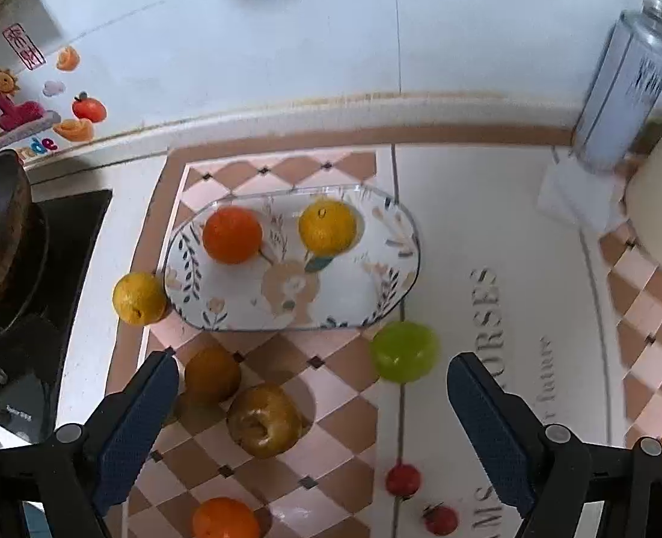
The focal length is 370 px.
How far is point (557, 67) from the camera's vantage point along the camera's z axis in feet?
1.153

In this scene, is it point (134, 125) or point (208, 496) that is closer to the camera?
point (208, 496)

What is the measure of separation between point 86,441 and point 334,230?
0.303 metres

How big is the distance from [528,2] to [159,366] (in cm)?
45.0

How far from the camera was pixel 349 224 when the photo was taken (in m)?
0.358

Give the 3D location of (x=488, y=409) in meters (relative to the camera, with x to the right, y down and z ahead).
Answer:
(0.041, 0.036, 0.085)

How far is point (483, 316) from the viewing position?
35.1 cm

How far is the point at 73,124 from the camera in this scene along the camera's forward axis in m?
0.452

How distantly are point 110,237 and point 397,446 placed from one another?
45.8 centimetres

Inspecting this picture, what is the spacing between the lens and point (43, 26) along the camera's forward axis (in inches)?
10.99

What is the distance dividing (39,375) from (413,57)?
0.641 meters

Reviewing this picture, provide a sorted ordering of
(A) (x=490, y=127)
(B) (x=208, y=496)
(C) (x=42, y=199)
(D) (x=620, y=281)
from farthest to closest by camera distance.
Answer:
1. (C) (x=42, y=199)
2. (A) (x=490, y=127)
3. (D) (x=620, y=281)
4. (B) (x=208, y=496)

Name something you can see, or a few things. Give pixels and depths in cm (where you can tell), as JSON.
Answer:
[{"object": "spray can", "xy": [627, 86]}, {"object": "oval patterned plate", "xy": [392, 266], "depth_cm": 37.4}, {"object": "brown pear", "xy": [263, 420], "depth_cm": 28.8}, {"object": "yellow citrus", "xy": [327, 226], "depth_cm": 35.0}]

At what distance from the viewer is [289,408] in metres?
0.300

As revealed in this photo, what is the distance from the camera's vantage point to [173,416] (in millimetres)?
348

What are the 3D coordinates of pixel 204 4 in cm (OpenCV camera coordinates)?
(-13.3, -28.3, 30.6)

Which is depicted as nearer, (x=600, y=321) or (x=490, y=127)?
(x=600, y=321)

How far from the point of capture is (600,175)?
388 mm
